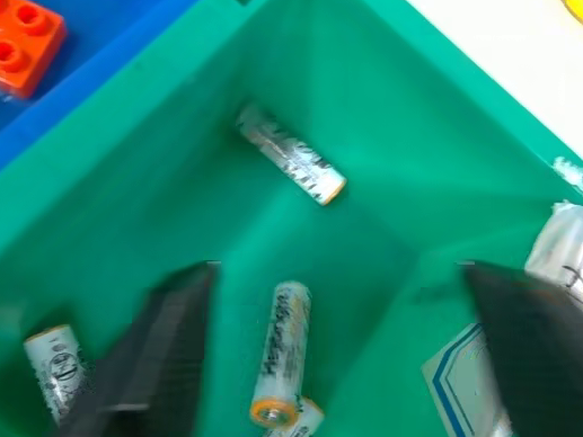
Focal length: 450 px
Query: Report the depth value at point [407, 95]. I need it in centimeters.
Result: 13.7
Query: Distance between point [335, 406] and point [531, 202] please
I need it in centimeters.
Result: 10.5
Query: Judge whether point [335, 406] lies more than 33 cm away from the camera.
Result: No.
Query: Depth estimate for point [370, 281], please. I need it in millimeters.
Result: 198
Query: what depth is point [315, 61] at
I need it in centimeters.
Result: 15.0
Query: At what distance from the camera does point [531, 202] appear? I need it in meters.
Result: 0.141
